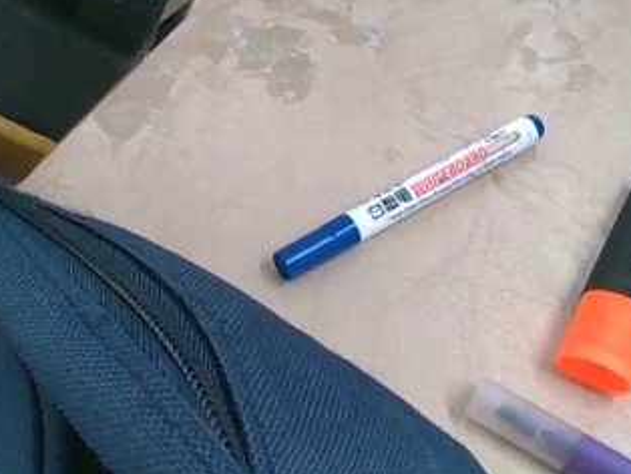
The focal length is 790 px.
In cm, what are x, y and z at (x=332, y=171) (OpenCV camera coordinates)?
(0.7, -2.8, 34.9)

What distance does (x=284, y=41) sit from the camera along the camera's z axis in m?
0.41

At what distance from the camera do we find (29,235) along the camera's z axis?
0.11 m

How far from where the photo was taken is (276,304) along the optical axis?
30.2 centimetres

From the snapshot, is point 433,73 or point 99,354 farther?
point 433,73

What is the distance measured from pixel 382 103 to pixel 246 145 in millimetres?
68

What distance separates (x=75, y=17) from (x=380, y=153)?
19.8 cm

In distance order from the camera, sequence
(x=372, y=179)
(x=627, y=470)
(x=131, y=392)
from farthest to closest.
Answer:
(x=372, y=179)
(x=627, y=470)
(x=131, y=392)

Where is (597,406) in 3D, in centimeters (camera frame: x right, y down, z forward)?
(9.6, 5.8, 27.7)

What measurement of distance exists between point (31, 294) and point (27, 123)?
0.11 meters

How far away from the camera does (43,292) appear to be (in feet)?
0.33

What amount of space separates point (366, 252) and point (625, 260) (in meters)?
0.10

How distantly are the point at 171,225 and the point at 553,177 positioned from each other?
0.535ft

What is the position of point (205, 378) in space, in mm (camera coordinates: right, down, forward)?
(-14, 18, 100)

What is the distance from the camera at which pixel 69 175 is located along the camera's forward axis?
1.133 ft

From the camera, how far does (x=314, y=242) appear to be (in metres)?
0.31

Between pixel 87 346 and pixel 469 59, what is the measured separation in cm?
33.6

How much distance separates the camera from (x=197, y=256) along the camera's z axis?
12.46 inches

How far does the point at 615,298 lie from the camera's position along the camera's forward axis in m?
0.29

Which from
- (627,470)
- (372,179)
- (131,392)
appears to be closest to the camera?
(131,392)

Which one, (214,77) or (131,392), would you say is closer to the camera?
(131,392)

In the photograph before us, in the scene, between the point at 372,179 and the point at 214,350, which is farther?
the point at 372,179

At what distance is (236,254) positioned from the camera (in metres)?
0.32
